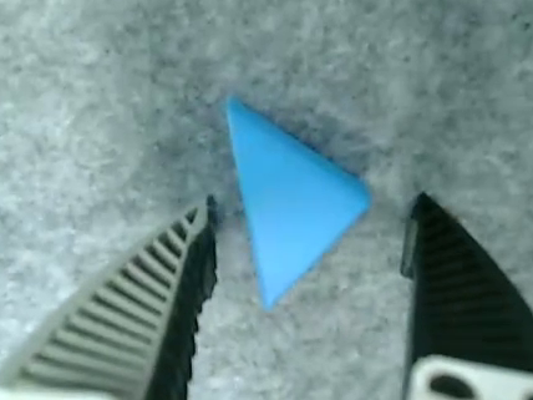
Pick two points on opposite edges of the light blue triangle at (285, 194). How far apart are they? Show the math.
Real size: about 2.4 cm
Endpoints: (243, 203), (361, 180)
Size in the image = sqrt((361 - 243)^2 + (203 - 180)^2) = 120 px
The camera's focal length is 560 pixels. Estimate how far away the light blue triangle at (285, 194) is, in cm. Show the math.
Distance from the camera = focal length * real size / size in the image = 560 * 2.4 / 120 = 11.2 cm
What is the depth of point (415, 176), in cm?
11.4
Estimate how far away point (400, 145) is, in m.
0.111
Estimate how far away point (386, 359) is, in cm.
13.7
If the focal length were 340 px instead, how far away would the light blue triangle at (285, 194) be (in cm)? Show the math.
Distance from the camera = focal length * real size / size in the image = 340 * 2.4 / 120 = 6.8 cm
